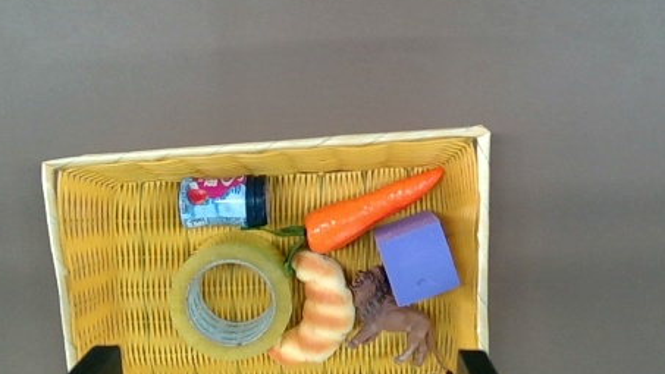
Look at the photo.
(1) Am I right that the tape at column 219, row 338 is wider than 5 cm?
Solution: Yes.
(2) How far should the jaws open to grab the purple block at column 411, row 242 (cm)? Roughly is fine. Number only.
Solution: 6
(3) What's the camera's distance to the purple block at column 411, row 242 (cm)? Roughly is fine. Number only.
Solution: 50
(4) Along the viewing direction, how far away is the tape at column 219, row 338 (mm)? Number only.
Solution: 534
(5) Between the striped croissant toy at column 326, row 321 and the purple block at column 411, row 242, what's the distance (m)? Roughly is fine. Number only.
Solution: 0.12
